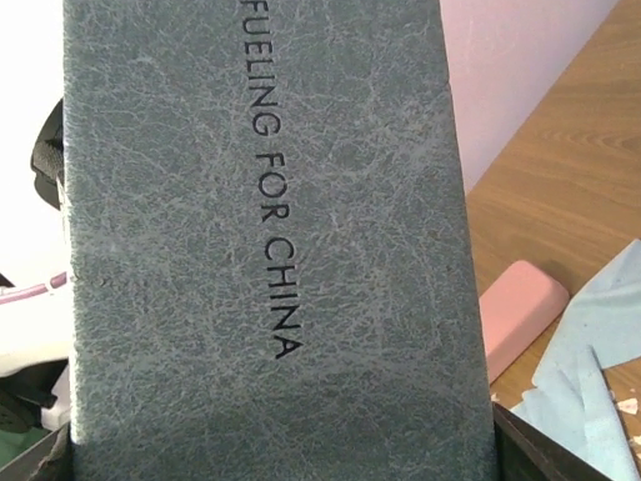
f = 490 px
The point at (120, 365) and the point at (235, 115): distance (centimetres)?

4.8 cm

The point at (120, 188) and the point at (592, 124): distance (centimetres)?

61.7 cm

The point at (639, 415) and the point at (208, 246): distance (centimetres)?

37.9 cm

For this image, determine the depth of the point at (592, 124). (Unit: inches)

22.9 in

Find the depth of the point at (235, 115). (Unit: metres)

0.090 m

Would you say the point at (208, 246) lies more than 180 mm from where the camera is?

no

